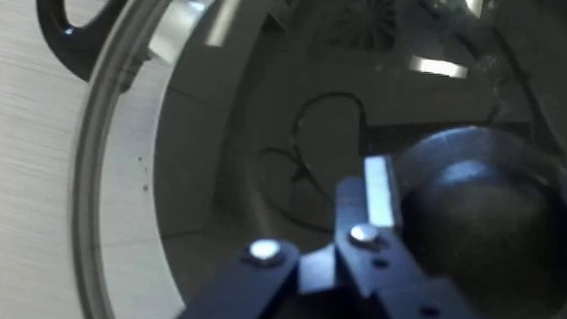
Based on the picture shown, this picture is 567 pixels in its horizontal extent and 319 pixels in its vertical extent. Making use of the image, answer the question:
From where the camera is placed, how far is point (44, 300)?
43.7cm

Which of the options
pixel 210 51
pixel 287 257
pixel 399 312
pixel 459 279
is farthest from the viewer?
pixel 210 51

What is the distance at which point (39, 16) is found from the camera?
31.3cm

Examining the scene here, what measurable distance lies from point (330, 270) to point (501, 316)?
0.053 metres

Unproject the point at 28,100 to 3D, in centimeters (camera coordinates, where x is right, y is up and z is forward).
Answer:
(-15.8, 3.8, 43.0)

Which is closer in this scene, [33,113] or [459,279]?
[459,279]

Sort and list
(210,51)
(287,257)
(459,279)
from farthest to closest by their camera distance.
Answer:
(210,51), (459,279), (287,257)

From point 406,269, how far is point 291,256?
2.1cm

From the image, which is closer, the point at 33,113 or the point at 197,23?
the point at 197,23

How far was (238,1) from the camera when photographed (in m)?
0.214

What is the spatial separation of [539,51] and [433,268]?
83mm

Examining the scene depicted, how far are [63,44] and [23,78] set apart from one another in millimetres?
128

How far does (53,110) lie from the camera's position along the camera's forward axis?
427 millimetres

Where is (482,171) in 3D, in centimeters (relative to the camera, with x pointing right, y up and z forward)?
(4.9, -0.3, 15.5)

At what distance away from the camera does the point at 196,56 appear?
0.219m

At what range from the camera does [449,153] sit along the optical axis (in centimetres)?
16.1

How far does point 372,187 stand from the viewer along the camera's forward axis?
0.149m

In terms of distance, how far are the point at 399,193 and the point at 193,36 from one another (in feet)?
0.319

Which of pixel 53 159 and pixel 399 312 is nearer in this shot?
pixel 399 312

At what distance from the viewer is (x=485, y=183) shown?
15.4 cm

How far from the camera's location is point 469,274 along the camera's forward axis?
0.499ft

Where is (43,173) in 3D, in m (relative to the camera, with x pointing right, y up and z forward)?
(-0.149, -0.008, 0.432)

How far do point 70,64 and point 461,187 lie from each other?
22.6cm
